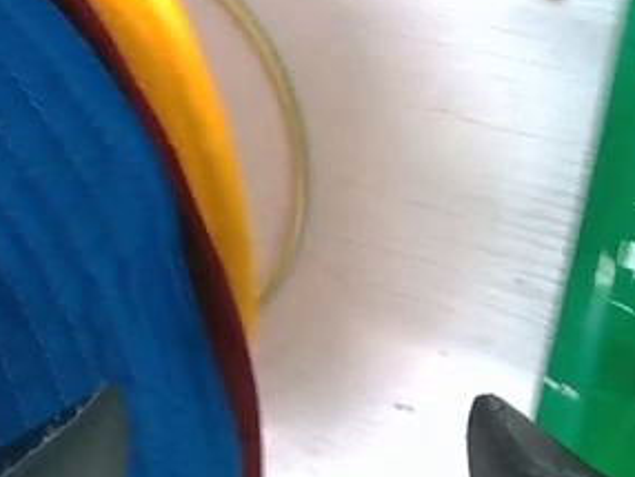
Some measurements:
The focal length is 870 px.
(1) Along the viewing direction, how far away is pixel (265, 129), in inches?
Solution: Approximately 11.4 in.
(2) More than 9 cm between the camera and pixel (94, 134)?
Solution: Yes.
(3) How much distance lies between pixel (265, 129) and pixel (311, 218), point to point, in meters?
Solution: Approximately 0.033 m.
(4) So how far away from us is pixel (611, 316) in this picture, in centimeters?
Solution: Approximately 18.9 cm.
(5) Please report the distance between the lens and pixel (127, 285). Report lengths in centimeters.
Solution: Approximately 16.2 cm.
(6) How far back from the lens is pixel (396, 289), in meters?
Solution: Approximately 0.282 m.
